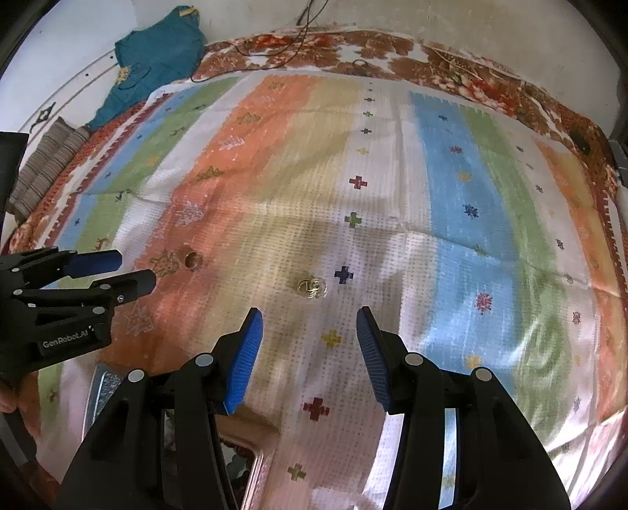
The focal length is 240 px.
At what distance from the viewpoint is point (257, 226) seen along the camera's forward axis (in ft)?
0.792

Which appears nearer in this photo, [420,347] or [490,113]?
[420,347]

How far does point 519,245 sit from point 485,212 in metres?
0.062

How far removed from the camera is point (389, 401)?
0.066m

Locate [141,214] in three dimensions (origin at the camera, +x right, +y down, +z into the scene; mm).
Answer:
(-230, -57, 260)

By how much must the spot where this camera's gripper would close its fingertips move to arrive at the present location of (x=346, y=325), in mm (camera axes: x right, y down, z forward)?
(26, 20, 60)

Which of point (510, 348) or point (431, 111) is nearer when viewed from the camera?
point (510, 348)

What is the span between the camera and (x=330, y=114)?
0.339 metres

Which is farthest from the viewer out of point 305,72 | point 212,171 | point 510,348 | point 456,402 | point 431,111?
point 305,72

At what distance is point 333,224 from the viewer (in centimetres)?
23.4

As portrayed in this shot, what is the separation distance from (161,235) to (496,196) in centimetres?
43.4

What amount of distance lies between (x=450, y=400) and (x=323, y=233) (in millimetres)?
187

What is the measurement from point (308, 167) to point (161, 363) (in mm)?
267

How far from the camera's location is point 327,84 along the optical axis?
405 millimetres

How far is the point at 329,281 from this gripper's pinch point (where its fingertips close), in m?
0.082

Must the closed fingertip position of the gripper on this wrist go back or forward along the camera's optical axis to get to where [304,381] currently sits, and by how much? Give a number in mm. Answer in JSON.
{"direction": "forward", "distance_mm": 42}

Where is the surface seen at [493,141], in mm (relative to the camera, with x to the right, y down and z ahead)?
(338, -215, 320)

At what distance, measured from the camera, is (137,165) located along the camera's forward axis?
317 millimetres

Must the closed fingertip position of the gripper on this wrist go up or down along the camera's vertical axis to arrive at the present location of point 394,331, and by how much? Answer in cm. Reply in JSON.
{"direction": "down", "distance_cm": 2.4}

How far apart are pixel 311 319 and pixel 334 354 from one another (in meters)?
0.035

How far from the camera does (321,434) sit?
14.7 cm

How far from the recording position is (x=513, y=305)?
0.599 feet

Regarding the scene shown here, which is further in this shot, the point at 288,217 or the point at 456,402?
the point at 288,217

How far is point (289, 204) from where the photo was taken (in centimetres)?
24.8

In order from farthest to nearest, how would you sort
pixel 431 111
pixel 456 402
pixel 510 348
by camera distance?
pixel 431 111 > pixel 510 348 > pixel 456 402

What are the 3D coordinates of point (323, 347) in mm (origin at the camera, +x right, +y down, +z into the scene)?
(8, 72, 183)

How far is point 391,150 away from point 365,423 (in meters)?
0.309
